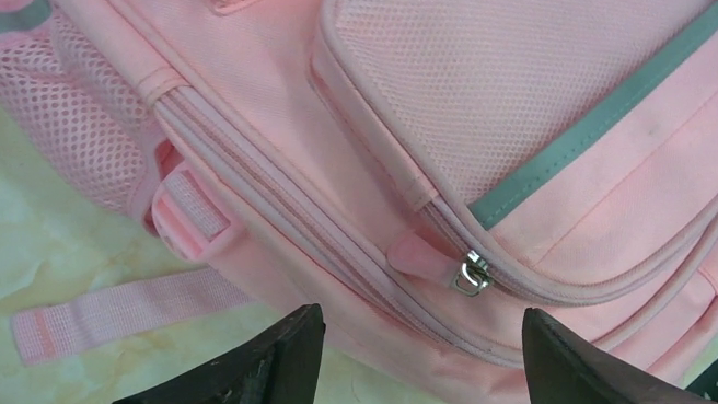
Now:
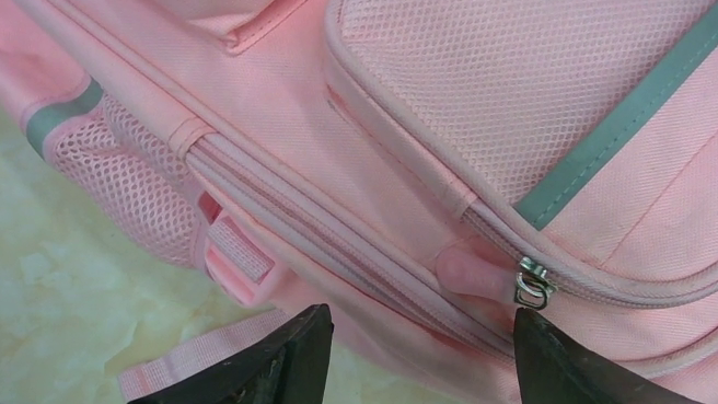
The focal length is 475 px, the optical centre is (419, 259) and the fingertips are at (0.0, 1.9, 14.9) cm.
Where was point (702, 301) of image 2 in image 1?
[603, 307]
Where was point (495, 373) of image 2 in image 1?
[423, 350]
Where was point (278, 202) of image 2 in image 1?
[246, 165]
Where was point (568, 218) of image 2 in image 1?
[511, 223]
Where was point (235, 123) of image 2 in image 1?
[211, 81]
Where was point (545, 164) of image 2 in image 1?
[495, 176]
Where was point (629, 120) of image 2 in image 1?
[569, 149]
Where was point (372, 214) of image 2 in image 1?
[334, 192]
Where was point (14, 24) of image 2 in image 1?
out of view
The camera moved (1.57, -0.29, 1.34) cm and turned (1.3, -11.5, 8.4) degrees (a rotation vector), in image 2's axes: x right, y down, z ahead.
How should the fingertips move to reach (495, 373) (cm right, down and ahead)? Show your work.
Match in image 1: (423, 350)
Lens distortion: small
With the camera's turn undone = (423, 350) rotated by (-1.3, 11.5, -8.4) degrees = (534, 355)
Disparity in x = 534 - 495 = 39 px
Pixels from centre = 534 - 419 = 115 px
Depth = (focal length * move right - pixels from centre * move ahead) / disparity = (475 * 1.57 - 115 * 1.34) / 39 = (745.75 - 154.1) / 39 = 591.65 / 39 = 15.2 cm
Right of the camera = (x - centre x) * depth / focal length = (495 - 419) * 15.2 / 475 = 2.4 cm
Down from the camera = (y - centre y) * depth / focal length = (373 - 259) * 15.2 / 475 = 3.6 cm
From the fingertips = (right, down, depth) - fingertips = (2.4, 3.6, 15.2) - (0.0, 1.9, 14.9) = (2.4, 1.7, 0.3) cm
Between the fingers? maybe
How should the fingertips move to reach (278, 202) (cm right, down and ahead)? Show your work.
Match in image 1: (246, 165)
Lens distortion: small
With the camera's turn undone = (246, 165) rotated by (-1.3, 11.5, -8.4) degrees = (338, 199)
Disparity in x = 338 - 278 = 60 px
Pixels from centre = 338 - 419 = -81 px
Depth = (focal length * move right - pixels from centre * move ahead) / disparity = (475 * 1.57 - (-81) * 1.34) / 60 = (745.75 - (-108.54)) / 60 = 854.29 / 60 = 14.2 cm
Right of the camera = (x - centre x) * depth / focal length = (278 - 419) * 14.2 / 475 = -4.2 cm
Down from the camera = (y - centre y) * depth / focal length = (202 - 259) * 14.2 / 475 = -1.7 cm
From the fingertips = (right, down, depth) - fingertips = (-4.2, -1.7, 14.2) - (0.0, 1.9, 14.9) = (-4.2, -3.6, -0.7) cm
Between the fingers? no
